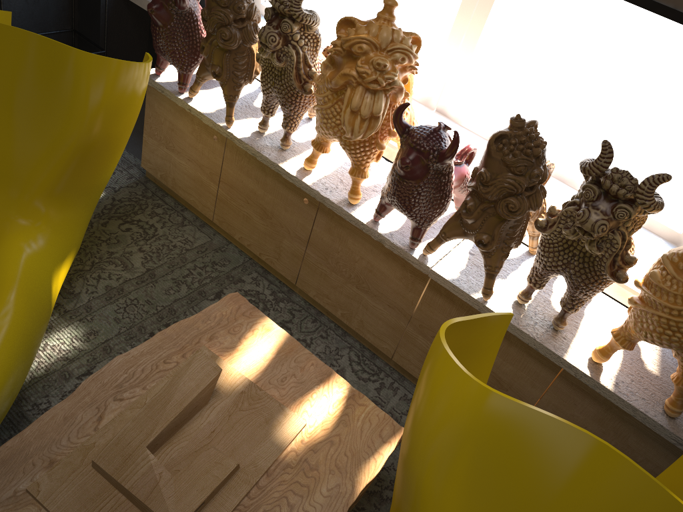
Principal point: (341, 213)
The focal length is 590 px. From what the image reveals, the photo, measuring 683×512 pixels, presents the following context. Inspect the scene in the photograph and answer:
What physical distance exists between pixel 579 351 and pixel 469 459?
2.56ft

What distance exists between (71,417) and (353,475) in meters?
0.67

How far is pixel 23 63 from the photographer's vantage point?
5.23ft

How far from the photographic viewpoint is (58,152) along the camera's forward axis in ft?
5.31

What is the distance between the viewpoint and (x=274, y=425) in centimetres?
146

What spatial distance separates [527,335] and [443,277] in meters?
0.28

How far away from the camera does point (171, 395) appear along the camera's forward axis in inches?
53.1

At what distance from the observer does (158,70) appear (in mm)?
2263

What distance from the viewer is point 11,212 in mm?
1667

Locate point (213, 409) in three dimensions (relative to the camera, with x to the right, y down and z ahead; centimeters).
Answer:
(-32, 48, 145)

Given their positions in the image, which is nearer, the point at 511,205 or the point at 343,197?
the point at 511,205

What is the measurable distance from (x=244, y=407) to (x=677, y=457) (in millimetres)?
1143

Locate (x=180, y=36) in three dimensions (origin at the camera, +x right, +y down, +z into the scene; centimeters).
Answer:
(-57, -62, 208)

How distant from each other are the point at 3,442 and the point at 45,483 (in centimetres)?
45

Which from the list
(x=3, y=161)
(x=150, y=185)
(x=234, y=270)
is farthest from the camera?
(x=150, y=185)

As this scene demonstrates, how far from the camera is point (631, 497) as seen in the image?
0.95 metres

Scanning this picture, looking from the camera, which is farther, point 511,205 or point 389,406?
point 389,406

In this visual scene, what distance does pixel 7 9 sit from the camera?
2691 mm

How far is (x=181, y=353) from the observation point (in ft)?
5.15

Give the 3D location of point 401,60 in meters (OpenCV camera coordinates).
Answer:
(0.16, -0.42, 1.60)

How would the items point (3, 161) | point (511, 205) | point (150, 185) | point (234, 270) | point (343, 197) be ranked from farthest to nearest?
point (150, 185) → point (234, 270) → point (343, 197) → point (3, 161) → point (511, 205)

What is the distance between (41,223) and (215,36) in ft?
2.63

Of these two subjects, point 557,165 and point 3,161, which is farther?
point 557,165
